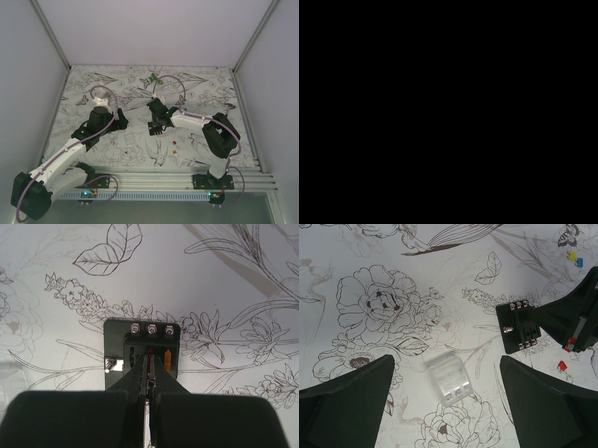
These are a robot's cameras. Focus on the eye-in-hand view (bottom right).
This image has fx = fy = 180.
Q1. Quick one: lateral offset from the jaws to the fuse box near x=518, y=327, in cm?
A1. 12.2 cm right

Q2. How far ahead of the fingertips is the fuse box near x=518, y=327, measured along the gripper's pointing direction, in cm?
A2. approx. 12.3 cm

